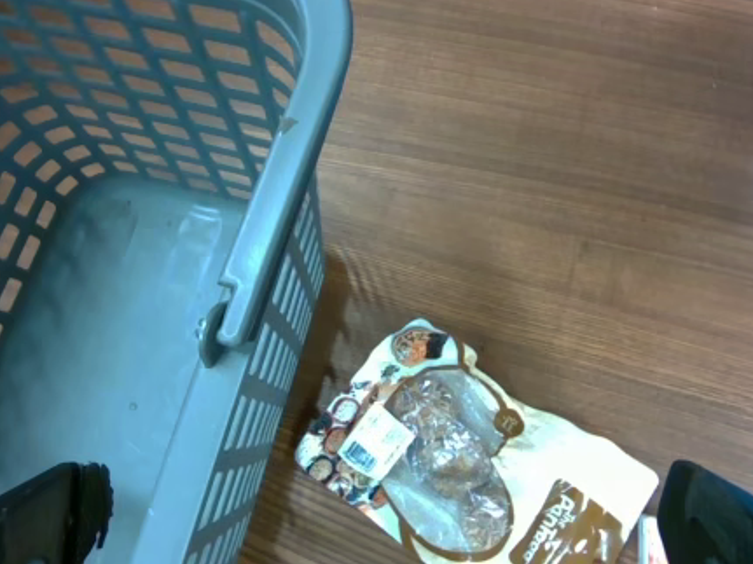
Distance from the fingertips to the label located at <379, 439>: 13.1 in.
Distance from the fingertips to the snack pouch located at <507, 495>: 13.3 in.
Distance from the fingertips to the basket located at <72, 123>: 16.6 in.
